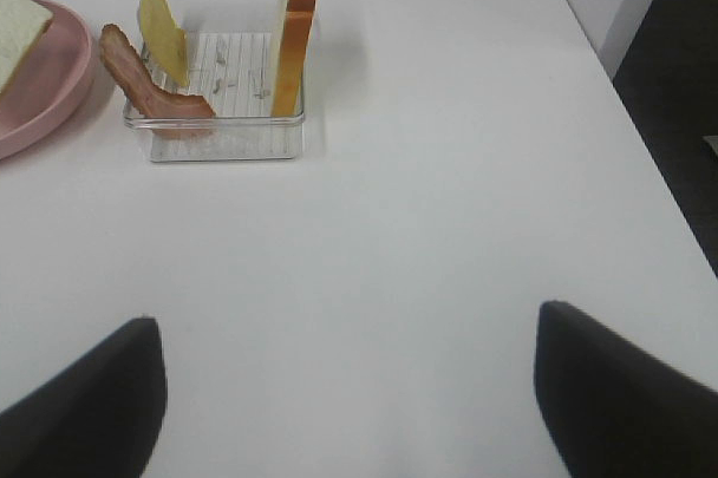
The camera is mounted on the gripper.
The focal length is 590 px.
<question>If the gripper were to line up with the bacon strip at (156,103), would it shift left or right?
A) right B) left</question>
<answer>B)</answer>
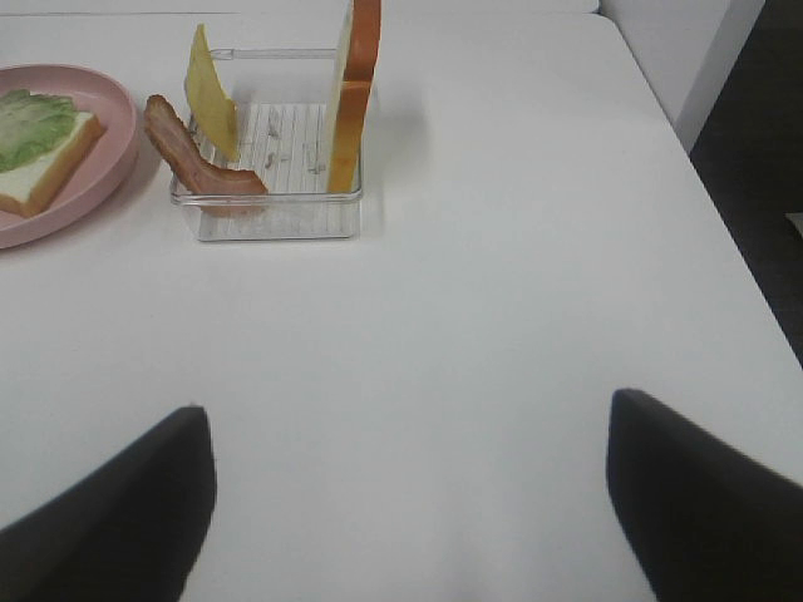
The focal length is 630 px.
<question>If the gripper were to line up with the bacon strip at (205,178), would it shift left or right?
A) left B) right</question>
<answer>A)</answer>
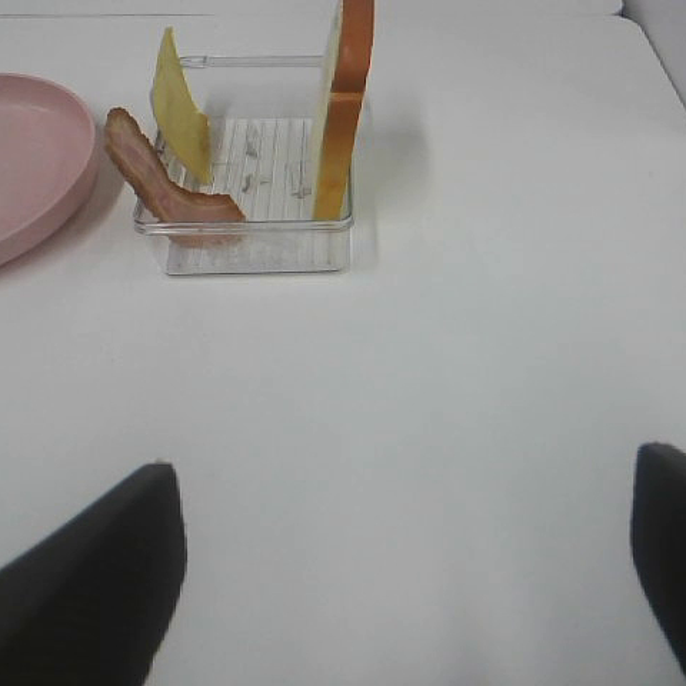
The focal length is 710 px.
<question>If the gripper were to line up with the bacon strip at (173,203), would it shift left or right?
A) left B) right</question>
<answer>A)</answer>
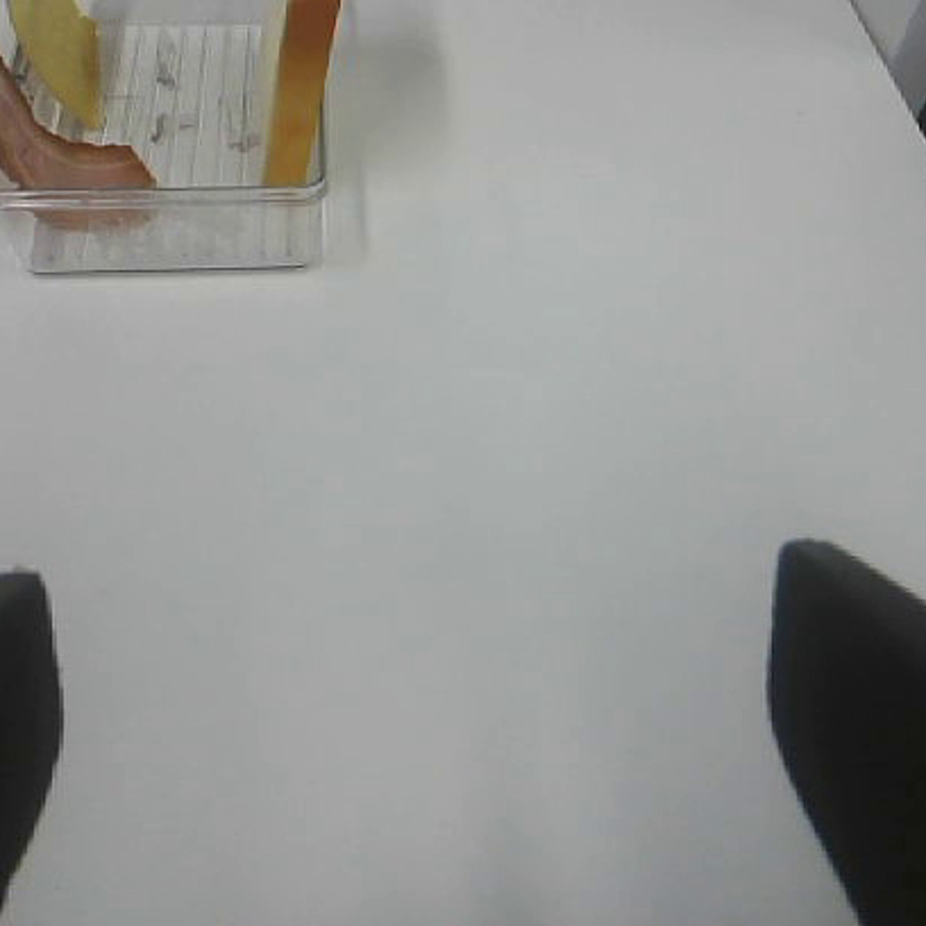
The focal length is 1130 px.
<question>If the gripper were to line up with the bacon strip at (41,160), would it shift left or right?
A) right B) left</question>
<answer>B)</answer>
